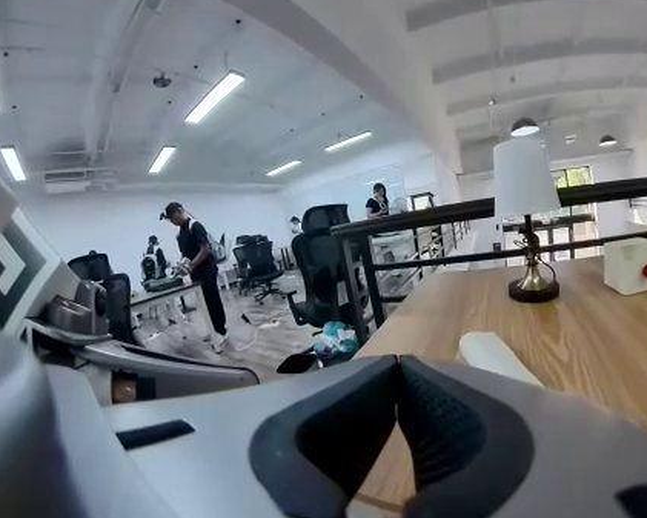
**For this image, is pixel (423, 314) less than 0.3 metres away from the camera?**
No

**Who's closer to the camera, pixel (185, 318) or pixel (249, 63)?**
pixel (249, 63)

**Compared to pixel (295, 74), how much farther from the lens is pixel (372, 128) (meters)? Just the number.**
1.46

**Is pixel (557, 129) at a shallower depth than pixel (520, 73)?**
No

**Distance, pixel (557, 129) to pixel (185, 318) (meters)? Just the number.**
9.25

